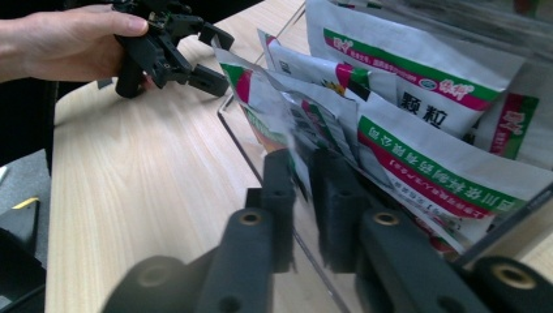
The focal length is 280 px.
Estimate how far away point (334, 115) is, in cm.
11.3
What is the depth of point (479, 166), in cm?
8.1
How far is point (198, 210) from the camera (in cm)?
21.5
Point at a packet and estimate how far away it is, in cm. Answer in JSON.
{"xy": [455, 73], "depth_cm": 7.8}
